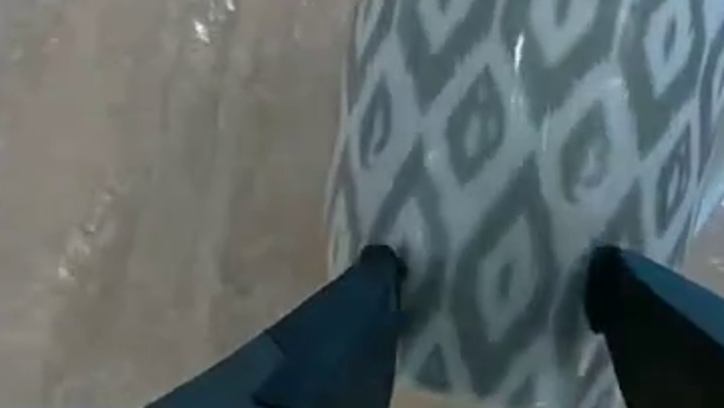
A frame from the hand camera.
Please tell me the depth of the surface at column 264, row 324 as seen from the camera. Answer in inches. 6.3
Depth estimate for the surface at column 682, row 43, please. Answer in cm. 10.4
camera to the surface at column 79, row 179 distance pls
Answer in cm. 17.1
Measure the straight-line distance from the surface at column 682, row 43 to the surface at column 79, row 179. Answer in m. 0.141
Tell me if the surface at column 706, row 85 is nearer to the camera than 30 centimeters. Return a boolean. True
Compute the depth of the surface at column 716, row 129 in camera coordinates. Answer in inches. 4.8
